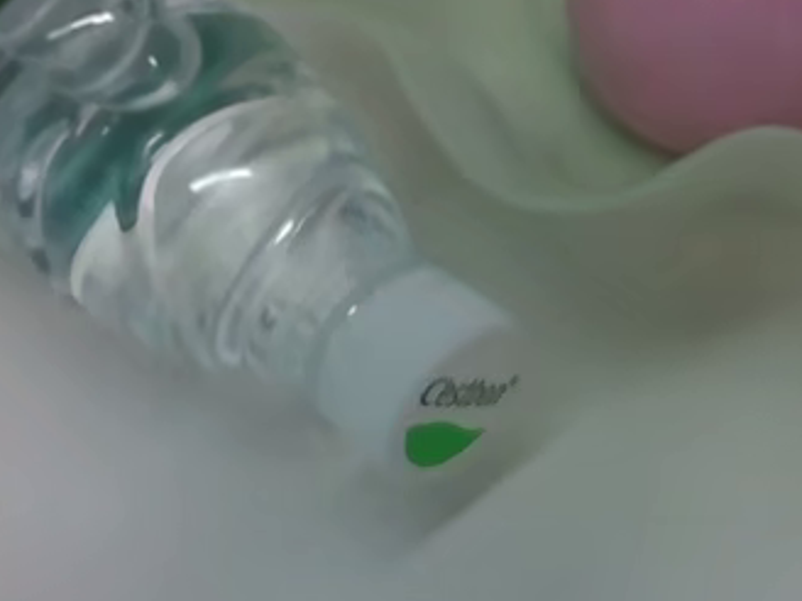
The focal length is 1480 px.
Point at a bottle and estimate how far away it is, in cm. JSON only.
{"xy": [130, 130], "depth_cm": 23.6}
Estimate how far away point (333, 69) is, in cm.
31.5
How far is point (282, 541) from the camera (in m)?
0.256
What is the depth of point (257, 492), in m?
0.262
